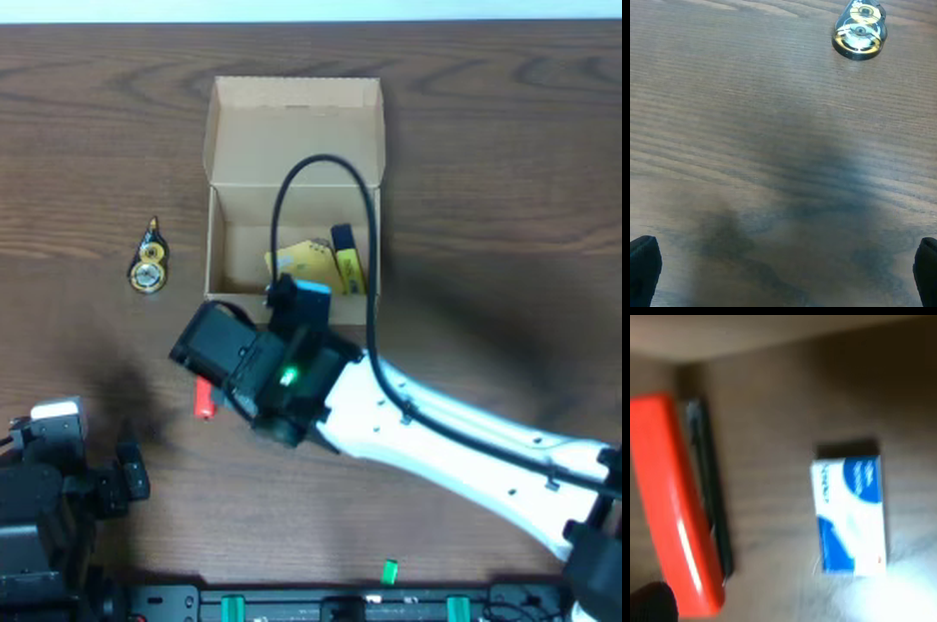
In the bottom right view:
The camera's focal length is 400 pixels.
In this photo, of the spot at pixel 739,471 and the spot at pixel 856,498, the more distant one is the spot at pixel 739,471.
Of the spot at pixel 722,569 and the small blue-and-white box at pixel 851,513, the one with the larger depth is the spot at pixel 722,569.
The camera depth at the spot at pixel 893,411 is 17.8 centimetres.
Ranking the spot at pixel 746,534 and the red stapler at pixel 673,501 by depth, the farther comes out as the spot at pixel 746,534.
The actual distance between the small blue-and-white box at pixel 851,513 and the spot at pixel 722,569 is close to 7.6 centimetres.
